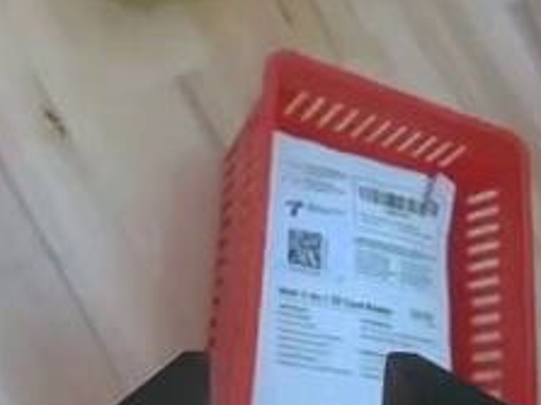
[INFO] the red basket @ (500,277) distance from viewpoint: 30 centimeters.
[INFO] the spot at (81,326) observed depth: 26 centimeters.
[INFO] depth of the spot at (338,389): 26 centimeters.
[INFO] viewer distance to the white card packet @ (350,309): 27 centimeters.
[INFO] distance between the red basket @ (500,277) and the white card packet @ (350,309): 6 centimeters.
